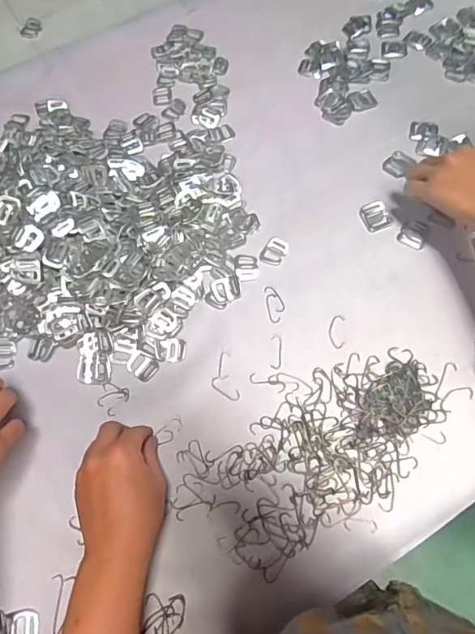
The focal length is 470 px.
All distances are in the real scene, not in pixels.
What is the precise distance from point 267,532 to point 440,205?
14.30 inches

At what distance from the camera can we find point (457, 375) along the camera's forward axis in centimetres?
48.6

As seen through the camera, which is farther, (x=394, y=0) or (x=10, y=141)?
(x=394, y=0)

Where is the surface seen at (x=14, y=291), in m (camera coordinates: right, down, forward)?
(-0.248, -0.028, 0.523)

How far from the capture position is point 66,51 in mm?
673

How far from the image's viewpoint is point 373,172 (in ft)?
1.92

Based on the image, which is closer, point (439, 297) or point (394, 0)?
point (439, 297)

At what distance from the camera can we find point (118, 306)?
0.50 m

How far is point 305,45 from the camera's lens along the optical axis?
66.4cm

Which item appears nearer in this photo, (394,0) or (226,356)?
(226,356)

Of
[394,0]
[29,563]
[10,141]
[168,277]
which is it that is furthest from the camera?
[394,0]

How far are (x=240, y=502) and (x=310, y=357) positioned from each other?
0.16 meters

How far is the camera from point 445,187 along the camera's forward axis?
0.47 meters

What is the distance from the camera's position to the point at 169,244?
52.7 cm

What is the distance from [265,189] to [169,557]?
0.41 metres

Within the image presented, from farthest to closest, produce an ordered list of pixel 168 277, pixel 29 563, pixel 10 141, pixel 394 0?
1. pixel 394 0
2. pixel 10 141
3. pixel 168 277
4. pixel 29 563

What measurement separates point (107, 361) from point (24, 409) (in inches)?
3.72

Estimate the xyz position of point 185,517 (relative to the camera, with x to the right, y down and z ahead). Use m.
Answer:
(-0.049, 0.188, 0.440)

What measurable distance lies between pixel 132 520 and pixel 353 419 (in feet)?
0.76

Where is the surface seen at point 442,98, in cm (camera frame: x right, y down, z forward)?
(27.1, -28.9, 62.3)

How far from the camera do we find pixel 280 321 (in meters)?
0.51

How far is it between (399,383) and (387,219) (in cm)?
20.0

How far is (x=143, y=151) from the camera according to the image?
0.60m
